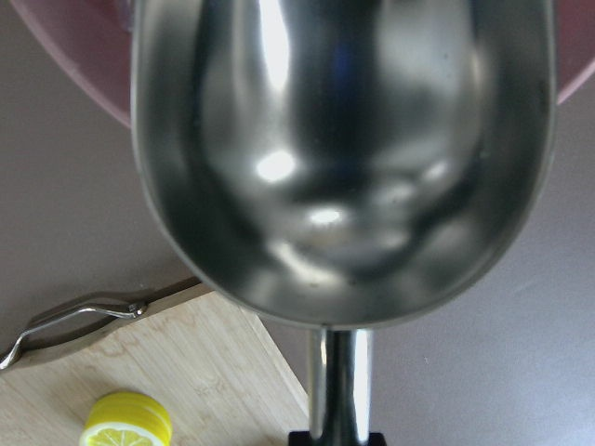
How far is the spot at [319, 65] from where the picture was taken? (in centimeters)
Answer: 11.3 cm
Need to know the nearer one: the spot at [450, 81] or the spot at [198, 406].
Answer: The spot at [450, 81]
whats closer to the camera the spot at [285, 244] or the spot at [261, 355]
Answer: The spot at [285, 244]
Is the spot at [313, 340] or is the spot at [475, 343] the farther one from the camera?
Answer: The spot at [475, 343]
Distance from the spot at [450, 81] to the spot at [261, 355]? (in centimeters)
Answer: 22.4 cm
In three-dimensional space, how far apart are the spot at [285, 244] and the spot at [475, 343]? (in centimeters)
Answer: 24.8 cm
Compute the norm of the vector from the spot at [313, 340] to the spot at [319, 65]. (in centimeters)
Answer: 7.2 cm
